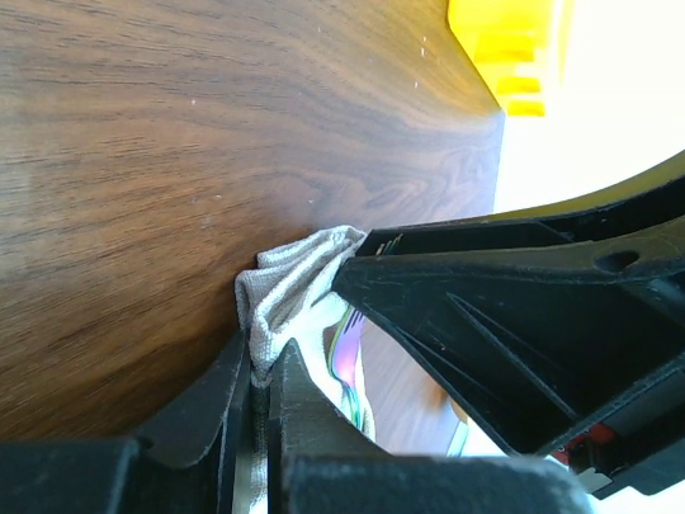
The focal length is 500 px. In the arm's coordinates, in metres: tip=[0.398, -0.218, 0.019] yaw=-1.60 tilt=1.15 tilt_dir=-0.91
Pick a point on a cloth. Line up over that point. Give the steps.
Cloth: pixel (286, 301)
Spot straight below the gripper: (239, 340)
Offset right in the picture ≈ -0.002 m
Offset up in the picture ≈ 0.016 m
Picture right, in the arm's axes = (cos(yaw), sin(yaw)) = (cos(-1.60), sin(-1.60)) = (-0.029, -1.000)
Picture up, in the arm's axes = (-sin(yaw), cos(yaw)) = (1.000, -0.029)
Move = offset right × picture right + offset up × picture up = -0.002 × (-0.029, -1.000) + 0.016 × (1.000, -0.029) = (0.016, 0.002) m
Target = tip + move = (0.398, -0.218) + (0.016, 0.002) = (0.414, -0.216) m
Distance to move = √(0.016² + 0.002²) = 0.016 m
Lined up before the move (within 0.02 m)? 0.016 < 0.02, so yes
